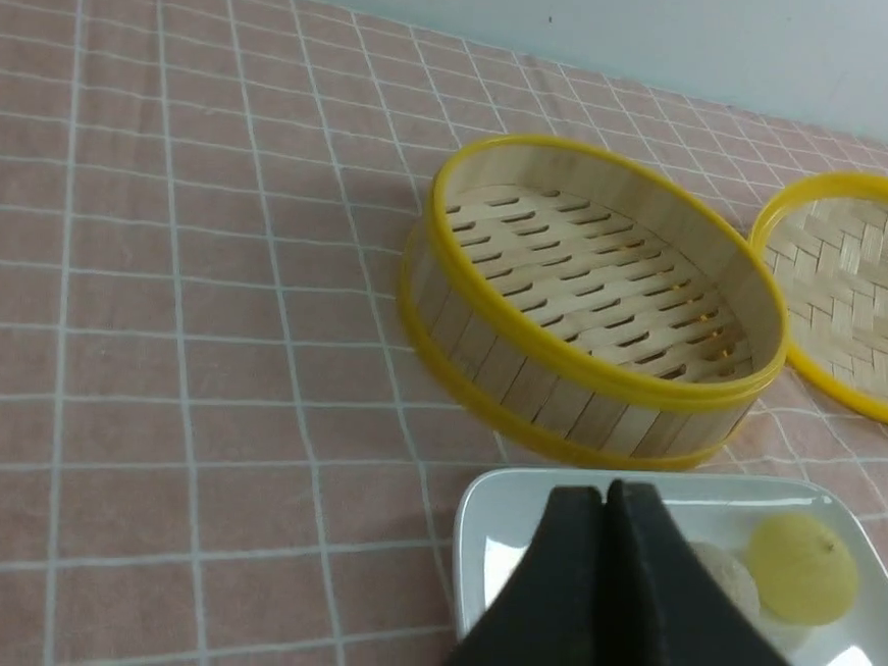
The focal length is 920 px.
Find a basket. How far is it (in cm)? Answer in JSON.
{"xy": [590, 305], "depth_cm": 53.5}
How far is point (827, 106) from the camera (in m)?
1.034
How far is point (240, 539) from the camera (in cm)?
37.0
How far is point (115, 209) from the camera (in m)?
0.481
